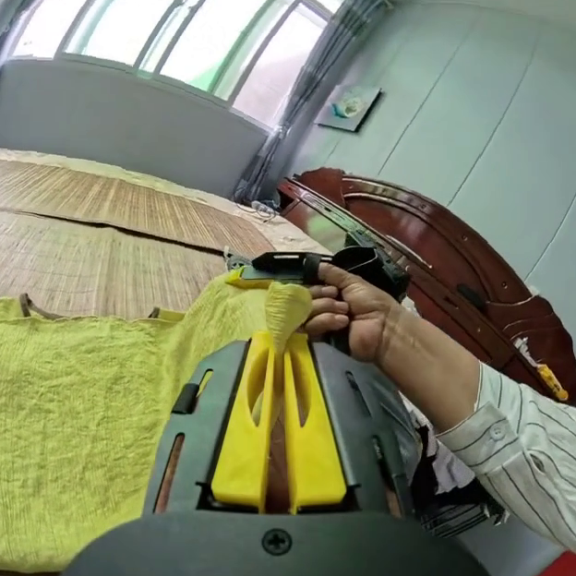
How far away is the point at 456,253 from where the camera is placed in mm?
1304

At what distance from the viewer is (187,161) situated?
2.286m

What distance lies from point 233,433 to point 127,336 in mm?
409

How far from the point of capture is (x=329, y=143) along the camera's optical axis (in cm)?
237.7

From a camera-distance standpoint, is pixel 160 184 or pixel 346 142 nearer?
pixel 160 184

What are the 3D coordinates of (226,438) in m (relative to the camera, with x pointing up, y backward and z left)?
(-0.044, -0.067, 0.018)

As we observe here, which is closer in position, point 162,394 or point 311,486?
point 311,486

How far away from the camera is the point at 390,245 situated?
4.894ft

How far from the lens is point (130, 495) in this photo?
0.190m

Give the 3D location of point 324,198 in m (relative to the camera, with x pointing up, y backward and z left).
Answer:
(0.712, -2.016, -0.286)

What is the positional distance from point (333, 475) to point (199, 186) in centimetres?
278.9

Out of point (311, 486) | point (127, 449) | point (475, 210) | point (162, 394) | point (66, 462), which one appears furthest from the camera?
point (475, 210)

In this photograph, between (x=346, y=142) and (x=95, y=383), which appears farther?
(x=346, y=142)

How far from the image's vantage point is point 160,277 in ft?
2.065

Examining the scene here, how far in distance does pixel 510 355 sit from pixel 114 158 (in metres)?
3.052

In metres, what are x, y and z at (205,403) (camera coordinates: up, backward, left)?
(-0.038, -0.078, 0.028)

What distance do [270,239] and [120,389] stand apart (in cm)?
136.9

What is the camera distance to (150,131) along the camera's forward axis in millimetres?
1968

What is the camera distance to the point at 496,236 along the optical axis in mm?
1231

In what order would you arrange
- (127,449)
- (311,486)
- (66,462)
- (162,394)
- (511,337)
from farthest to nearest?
(511,337) → (162,394) → (127,449) → (66,462) → (311,486)

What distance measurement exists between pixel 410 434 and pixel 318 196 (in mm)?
1903

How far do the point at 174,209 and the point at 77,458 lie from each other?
1.184 m

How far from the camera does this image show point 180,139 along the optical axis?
7.047 ft
